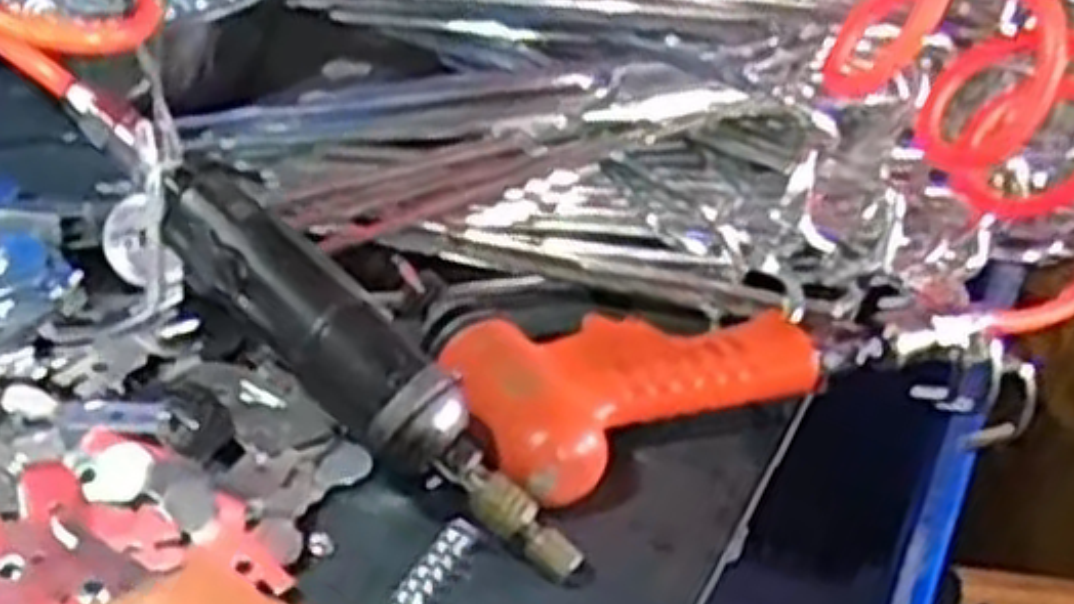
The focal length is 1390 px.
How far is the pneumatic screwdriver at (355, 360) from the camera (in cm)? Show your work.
Edge pixels: (69, 81), (575, 576)
Actual size across the view ≈ 26.7 cm
Apparent size = √((575 - 69)² + (576 - 81)²) = 708 px
Depth = focal length · actual size / apparent size = 1390 · 26.7 / 708 = 52.4 cm
